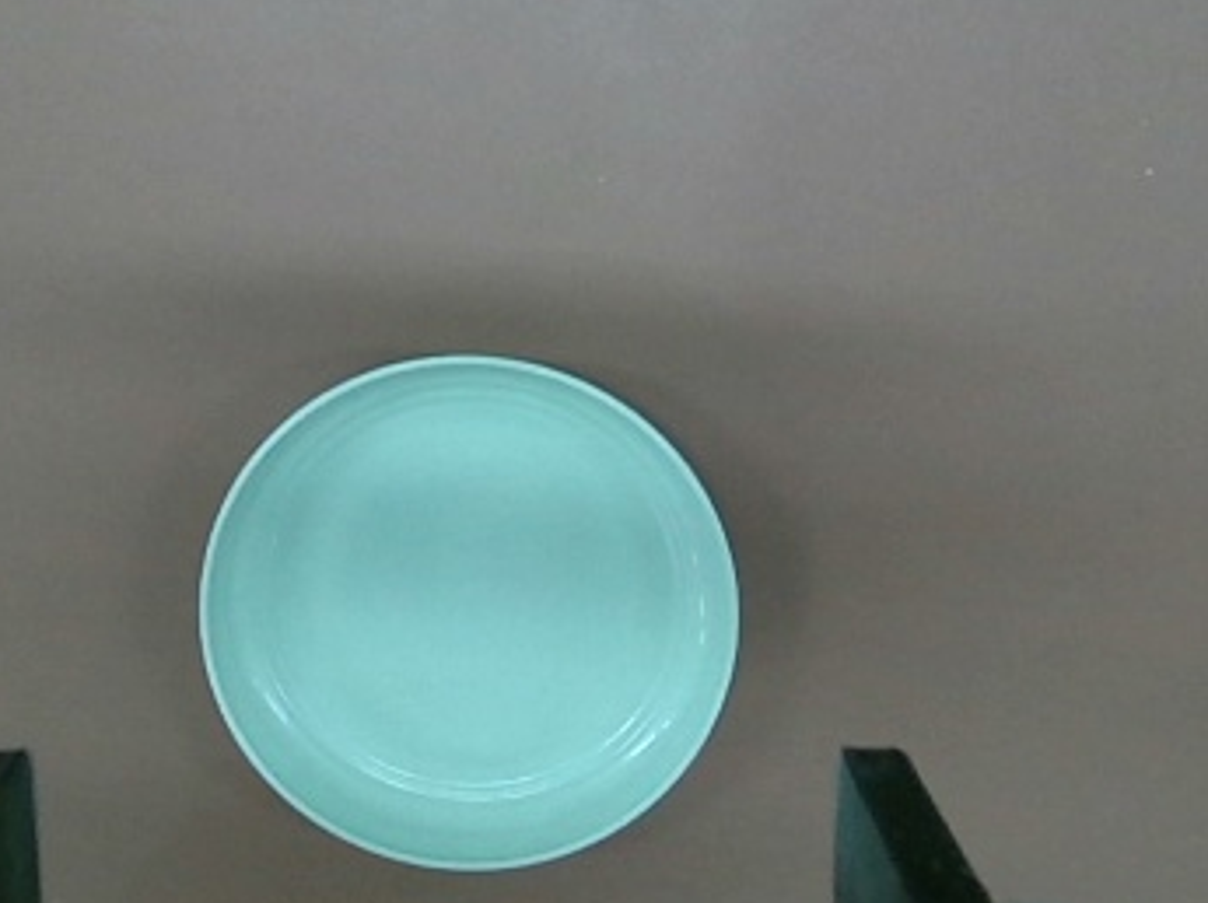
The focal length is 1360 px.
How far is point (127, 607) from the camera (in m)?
0.525
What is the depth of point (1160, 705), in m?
0.522
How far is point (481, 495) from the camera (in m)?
0.512
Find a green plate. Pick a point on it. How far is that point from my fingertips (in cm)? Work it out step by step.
Where the fingertips would meet: pixel (440, 780), depth ≈ 16.4 cm
Green plate: pixel (470, 600), depth ≈ 51.8 cm
Ahead = object depth − fingertip depth = 51.8 − 16.4 = 35.4 cm
Right of the fingertips ≈ -1.1 cm
Down from the fingertips ≈ 6.5 cm
Straight-line distance = √(ahead² + right² + down²) = √(35.4² + (-1.1)² + 6.5²) = 36.0 cm
